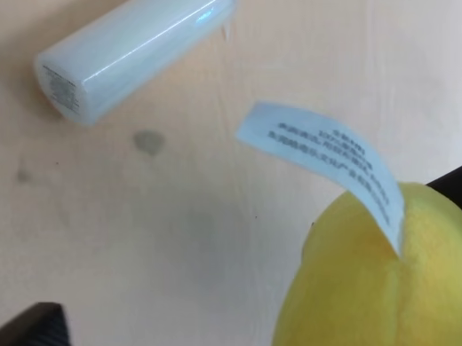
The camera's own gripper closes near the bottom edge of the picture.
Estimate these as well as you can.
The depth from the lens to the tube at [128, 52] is 0.326 metres.
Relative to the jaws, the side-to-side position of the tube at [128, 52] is 0.084 metres to the left.
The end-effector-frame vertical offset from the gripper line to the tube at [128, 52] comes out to 0.029 metres up.
